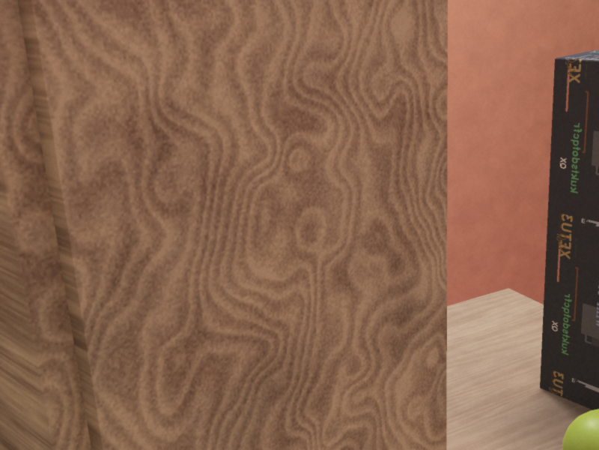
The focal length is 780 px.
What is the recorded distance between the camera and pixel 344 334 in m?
0.36

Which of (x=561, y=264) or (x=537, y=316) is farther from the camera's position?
(x=537, y=316)

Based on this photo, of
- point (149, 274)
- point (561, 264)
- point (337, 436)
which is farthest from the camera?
point (561, 264)

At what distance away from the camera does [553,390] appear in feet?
2.29

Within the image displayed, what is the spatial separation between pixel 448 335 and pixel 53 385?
60.3 centimetres

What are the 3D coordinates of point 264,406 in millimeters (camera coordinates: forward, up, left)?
(332, -77, 15)

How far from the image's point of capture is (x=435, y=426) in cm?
43.7

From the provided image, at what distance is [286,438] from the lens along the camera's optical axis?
0.35m

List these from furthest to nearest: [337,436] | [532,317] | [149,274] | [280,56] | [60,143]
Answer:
[532,317]
[337,436]
[280,56]
[149,274]
[60,143]

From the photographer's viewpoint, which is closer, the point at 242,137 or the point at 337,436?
the point at 242,137

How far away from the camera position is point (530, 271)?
2.23m

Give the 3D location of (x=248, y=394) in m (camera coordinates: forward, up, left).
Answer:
(0.324, -0.070, 0.021)

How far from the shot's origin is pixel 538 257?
2.23 meters

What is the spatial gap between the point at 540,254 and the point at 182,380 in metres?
2.07

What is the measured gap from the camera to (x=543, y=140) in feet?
6.97

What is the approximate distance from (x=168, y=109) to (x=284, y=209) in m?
0.07

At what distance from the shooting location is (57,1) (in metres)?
0.23

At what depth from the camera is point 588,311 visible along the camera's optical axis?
0.65 metres

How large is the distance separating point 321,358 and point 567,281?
37.2 cm

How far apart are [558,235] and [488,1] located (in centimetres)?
140.8

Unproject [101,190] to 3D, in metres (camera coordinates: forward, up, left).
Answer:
(0.256, 0.011, 0.065)

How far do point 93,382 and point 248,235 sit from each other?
8.1 cm

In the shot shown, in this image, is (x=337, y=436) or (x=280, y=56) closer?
(x=280, y=56)
